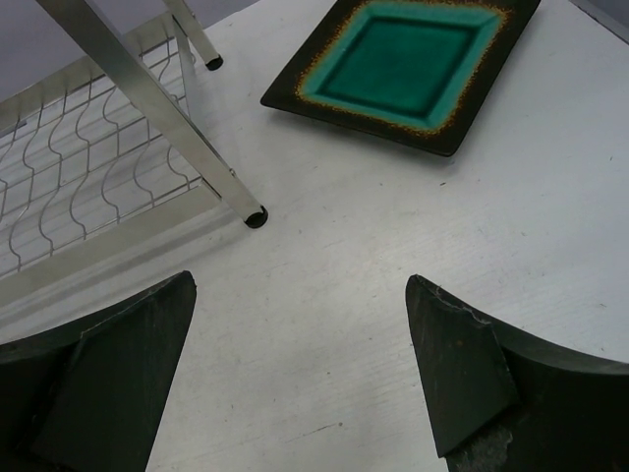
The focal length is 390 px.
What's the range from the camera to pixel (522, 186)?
Approximately 29.7 cm.
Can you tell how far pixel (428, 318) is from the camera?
Approximately 12.1 cm.
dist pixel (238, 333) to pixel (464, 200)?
Approximately 21.3 cm.
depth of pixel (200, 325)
Approximately 33.1 cm.
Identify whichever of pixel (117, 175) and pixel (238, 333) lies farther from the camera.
Pixel (117, 175).
